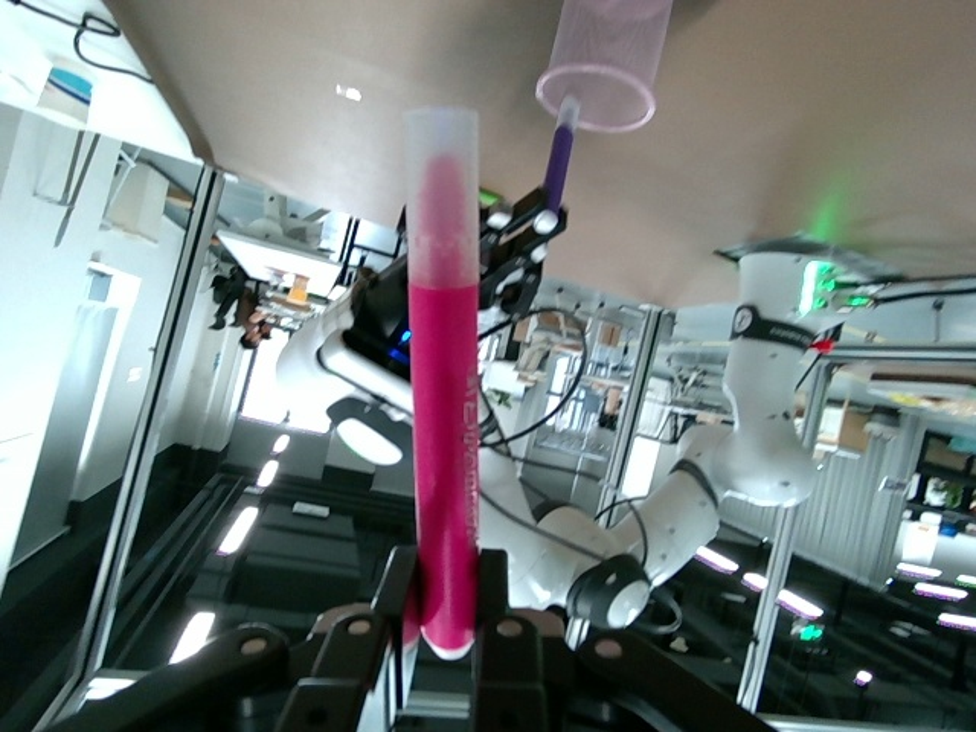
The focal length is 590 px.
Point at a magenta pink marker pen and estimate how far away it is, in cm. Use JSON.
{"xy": [443, 136], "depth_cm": 11.5}
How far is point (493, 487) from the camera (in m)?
0.684
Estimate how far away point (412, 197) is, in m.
0.121
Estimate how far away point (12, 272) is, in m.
2.361
